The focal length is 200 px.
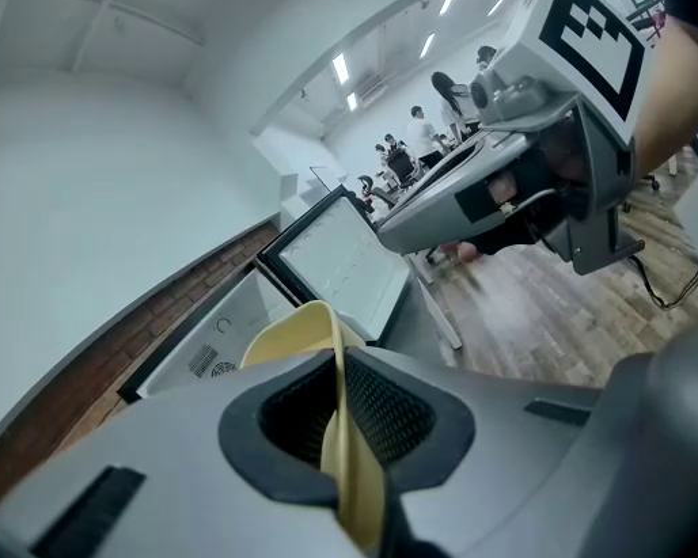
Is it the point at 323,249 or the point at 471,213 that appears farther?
the point at 323,249

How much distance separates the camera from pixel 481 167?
3.22 inches

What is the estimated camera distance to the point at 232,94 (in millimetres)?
1137

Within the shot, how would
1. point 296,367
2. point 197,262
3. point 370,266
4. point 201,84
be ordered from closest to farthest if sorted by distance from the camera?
point 296,367 < point 370,266 < point 197,262 < point 201,84

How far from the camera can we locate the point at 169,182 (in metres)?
0.76

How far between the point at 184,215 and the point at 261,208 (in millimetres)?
644

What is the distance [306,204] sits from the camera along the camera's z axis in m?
1.98

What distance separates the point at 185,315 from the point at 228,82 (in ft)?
6.09

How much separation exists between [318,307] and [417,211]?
9.9 centimetres

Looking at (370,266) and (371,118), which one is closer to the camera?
(370,266)

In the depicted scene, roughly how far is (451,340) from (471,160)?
4.523ft

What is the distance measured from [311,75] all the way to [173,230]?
65.36 inches

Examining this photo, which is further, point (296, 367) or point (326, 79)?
point (326, 79)

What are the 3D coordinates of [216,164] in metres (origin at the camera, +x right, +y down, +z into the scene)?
(-0.936, -0.792, 1.138)

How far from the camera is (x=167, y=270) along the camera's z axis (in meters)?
0.64

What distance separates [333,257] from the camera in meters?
0.62

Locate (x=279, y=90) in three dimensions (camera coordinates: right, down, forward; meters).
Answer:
(-0.538, -1.484, 1.161)

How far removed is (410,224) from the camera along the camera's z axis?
0.392 ft

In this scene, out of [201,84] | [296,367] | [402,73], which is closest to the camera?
[296,367]

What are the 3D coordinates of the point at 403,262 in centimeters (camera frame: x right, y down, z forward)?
(21.4, -6.1, 78.5)

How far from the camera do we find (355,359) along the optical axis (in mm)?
104

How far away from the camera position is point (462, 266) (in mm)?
1825

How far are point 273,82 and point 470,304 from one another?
2331 mm
